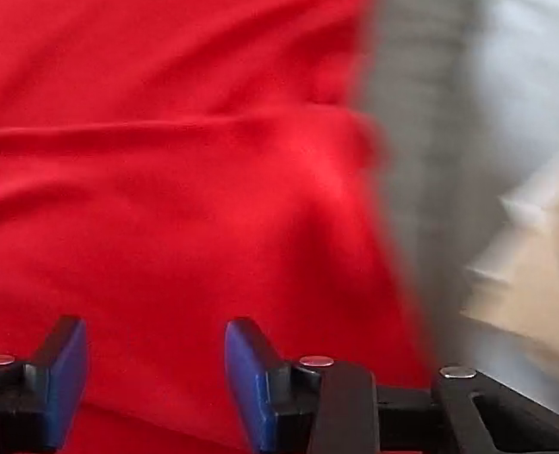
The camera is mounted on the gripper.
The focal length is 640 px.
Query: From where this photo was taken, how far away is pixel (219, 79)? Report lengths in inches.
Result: Close to 11.2 inches.
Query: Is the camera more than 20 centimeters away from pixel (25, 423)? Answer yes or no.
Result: No
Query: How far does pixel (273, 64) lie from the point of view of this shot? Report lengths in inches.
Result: 11.3 inches, roughly.
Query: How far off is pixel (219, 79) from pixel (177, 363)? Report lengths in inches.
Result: approx 5.5 inches
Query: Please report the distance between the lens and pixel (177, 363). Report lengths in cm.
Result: 20.2 centimeters, roughly.
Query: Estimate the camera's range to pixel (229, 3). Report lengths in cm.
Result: The camera is 33.0 centimeters from pixel (229, 3).
